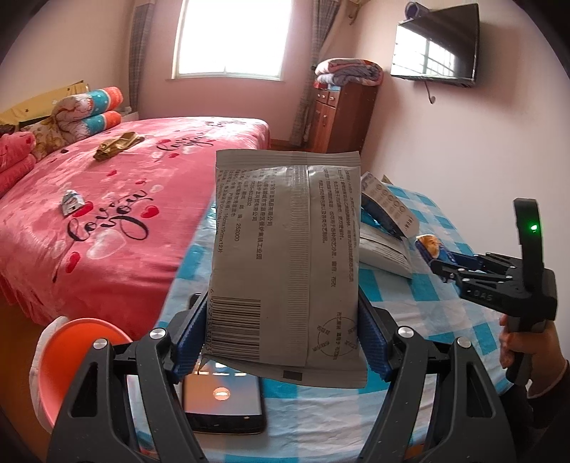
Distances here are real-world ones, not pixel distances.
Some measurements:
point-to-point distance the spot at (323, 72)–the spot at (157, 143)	54.0 inches
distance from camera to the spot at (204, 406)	4.7 inches
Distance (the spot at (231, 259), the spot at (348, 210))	2.5 inches
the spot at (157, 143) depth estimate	35.4 inches
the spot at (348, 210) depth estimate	4.3 inches
